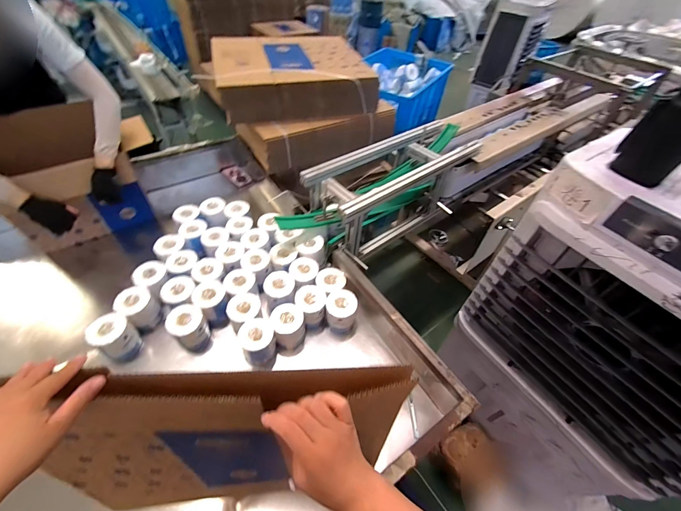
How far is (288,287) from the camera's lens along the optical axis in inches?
39.52

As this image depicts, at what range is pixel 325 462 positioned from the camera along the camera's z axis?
327mm

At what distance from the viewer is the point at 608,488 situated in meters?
0.99

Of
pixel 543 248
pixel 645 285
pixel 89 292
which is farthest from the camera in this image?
pixel 89 292

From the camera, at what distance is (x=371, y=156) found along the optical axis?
4.185ft

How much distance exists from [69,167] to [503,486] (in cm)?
208.7

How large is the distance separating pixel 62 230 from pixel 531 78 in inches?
111.81

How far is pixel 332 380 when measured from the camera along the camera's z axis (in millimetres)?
385

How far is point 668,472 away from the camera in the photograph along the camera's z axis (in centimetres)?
77.4

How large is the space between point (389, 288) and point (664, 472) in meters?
1.65

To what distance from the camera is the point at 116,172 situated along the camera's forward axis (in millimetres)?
1087

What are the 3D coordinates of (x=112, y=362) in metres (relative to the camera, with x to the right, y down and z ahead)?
(-0.693, 0.324, 0.932)

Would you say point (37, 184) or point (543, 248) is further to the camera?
point (37, 184)

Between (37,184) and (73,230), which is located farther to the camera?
(73,230)

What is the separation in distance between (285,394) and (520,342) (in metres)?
0.92

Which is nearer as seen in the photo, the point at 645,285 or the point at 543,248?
the point at 645,285

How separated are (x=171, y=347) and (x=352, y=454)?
0.94 metres

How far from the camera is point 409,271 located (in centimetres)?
234.8

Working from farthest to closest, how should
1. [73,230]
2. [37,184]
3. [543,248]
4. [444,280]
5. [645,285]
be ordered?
[444,280], [73,230], [37,184], [543,248], [645,285]

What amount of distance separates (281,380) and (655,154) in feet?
2.73

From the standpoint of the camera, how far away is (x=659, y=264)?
601 mm

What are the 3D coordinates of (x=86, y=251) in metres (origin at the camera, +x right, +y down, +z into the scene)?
(-1.015, -0.017, 1.224)

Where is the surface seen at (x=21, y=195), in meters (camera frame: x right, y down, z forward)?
(-0.988, -0.186, 0.948)
